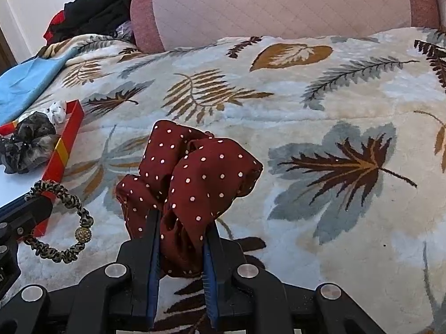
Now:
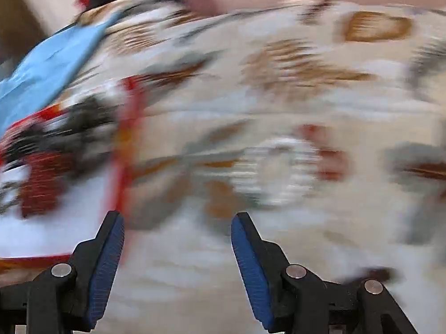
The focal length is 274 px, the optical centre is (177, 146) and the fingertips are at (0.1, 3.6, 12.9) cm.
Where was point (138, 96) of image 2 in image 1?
[80, 117]
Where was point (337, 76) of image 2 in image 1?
[242, 96]
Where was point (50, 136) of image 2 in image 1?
[2, 144]
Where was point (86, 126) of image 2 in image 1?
[30, 137]
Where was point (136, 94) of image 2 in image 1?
[77, 115]
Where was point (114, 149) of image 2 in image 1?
[51, 155]
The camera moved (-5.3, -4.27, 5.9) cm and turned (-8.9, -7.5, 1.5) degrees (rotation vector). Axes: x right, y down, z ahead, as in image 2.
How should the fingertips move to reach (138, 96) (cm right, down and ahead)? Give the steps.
Same point in image 1: (80, 117)
Lens distortion: too large to triangulate
Estimated depth ≈ 36.2 cm
Right of the camera ≈ -5.1 cm
Down from the camera ≈ -6.9 cm
From the fingertips = (right, down, depth) − fingertips = (-5.1, -6.9, 36.2) − (0.1, 3.6, 12.9) = (-5.2, -10.5, 23.3) cm
If I closed now, would that point be between the fingertips? no
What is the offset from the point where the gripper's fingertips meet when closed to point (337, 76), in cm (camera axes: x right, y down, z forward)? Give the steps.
Same point in image 1: (242, 96)
Lens distortion: too large to triangulate
Estimated depth ≈ 26.1 cm
Right of the camera ≈ 18.0 cm
Down from the camera ≈ -7.9 cm
From the fingertips = (right, down, depth) − fingertips = (18.0, -7.9, 26.1) − (0.1, 3.6, 12.9) = (17.9, -11.5, 13.2) cm
If I closed now, would that point be between the fingertips? no
